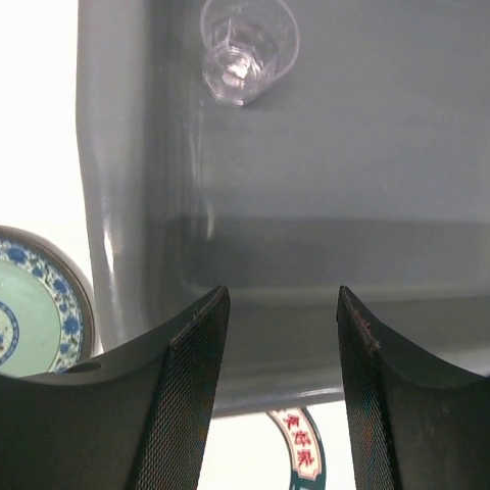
Horizontally, the patterned plate at <30, 310> is offset from the gripper to the left.
